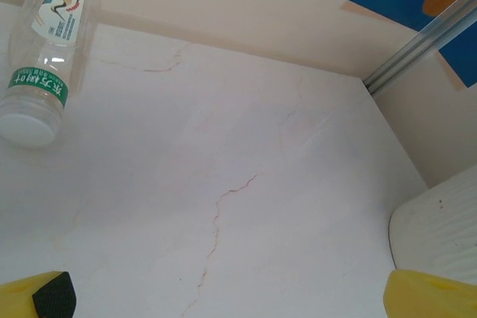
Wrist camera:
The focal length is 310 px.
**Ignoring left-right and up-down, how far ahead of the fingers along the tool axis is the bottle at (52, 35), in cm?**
20.0 cm

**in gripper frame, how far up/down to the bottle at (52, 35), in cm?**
Up 6.2 cm

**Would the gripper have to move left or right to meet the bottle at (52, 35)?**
Left

